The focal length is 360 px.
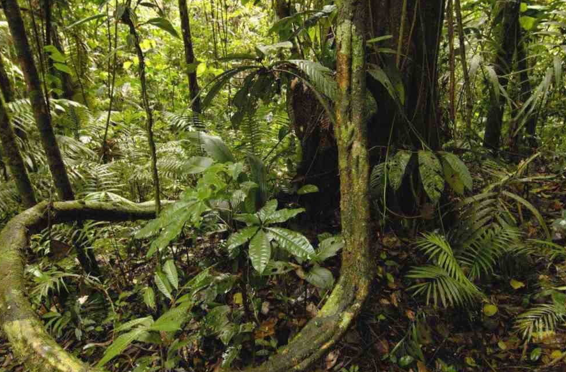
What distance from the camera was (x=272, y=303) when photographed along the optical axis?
2.36 metres

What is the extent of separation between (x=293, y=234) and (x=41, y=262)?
2.36 metres

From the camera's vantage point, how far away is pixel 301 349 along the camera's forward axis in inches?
56.9

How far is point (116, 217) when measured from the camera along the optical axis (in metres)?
2.72

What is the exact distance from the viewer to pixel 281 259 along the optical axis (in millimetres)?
1998

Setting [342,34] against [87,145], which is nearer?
[342,34]

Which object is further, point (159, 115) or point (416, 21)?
point (159, 115)

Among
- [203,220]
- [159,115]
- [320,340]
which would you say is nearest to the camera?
[320,340]

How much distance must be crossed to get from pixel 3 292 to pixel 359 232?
1748 millimetres

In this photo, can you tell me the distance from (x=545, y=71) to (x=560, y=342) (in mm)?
2585

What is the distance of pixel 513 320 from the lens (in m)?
2.12

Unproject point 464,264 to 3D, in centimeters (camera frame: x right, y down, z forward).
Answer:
(117, 50, 227)

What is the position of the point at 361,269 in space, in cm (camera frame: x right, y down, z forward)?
(37, 40, 169)

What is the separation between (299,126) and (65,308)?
2184 millimetres

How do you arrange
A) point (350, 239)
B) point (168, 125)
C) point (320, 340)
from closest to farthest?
point (320, 340)
point (350, 239)
point (168, 125)

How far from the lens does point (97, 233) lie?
3220 mm

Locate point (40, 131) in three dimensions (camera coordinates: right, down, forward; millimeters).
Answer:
(-1606, -363, 2473)

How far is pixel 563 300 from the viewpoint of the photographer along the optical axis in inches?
81.7

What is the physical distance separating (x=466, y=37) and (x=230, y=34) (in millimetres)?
5308

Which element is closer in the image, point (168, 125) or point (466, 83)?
point (466, 83)

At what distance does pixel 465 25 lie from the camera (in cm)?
325

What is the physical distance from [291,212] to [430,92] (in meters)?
1.46

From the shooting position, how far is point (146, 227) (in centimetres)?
174
